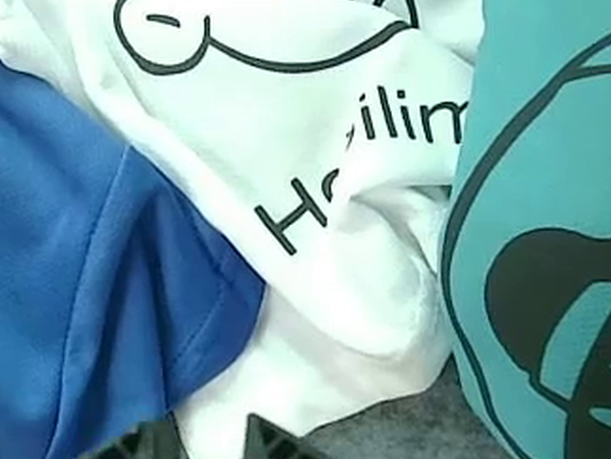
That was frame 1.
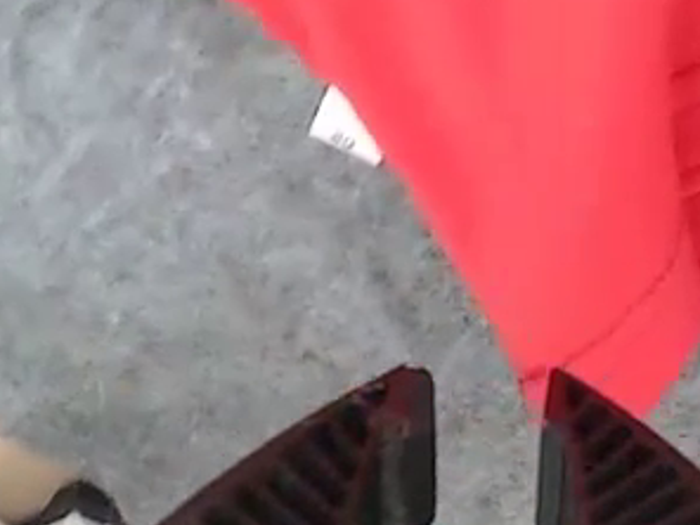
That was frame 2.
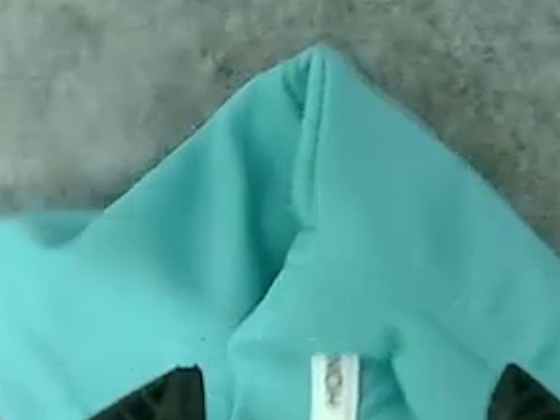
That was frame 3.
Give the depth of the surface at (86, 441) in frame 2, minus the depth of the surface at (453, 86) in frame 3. 6.4 centimeters
